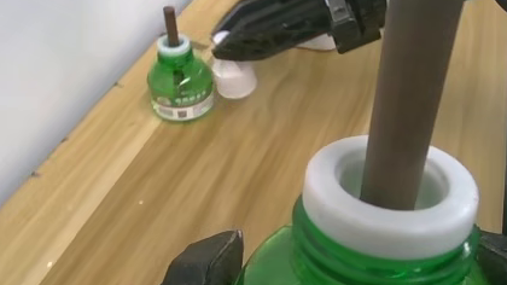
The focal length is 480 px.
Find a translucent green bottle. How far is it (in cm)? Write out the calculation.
Position in the image: (180, 80)
Opposite edges: (180, 35), (180, 121)
Size in pixels = 121 − 35 = 86 px
Actual size ≈ 5.7 cm
Depth = focal length × actual size / size in pixels = 480 × 5.7 / 86 = 31.8 cm
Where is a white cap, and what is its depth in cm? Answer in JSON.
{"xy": [430, 231], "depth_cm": 5.8}
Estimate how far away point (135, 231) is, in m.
0.270
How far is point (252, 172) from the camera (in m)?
0.302
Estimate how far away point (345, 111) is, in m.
0.342
